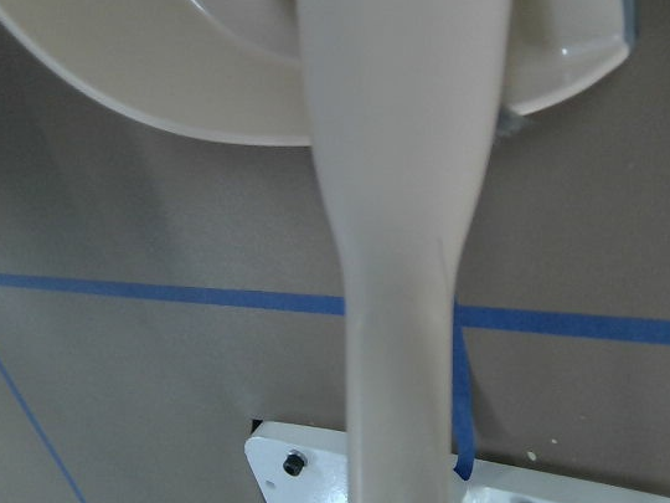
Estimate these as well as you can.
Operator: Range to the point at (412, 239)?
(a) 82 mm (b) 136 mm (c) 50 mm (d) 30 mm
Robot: (b) 136 mm
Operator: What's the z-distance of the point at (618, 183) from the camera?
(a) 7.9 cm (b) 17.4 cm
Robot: (b) 17.4 cm
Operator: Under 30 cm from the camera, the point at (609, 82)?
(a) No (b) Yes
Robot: (b) Yes
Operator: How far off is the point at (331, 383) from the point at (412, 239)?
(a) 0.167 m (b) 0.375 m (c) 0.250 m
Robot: (a) 0.167 m
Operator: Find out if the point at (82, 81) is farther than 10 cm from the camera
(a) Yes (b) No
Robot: (a) Yes
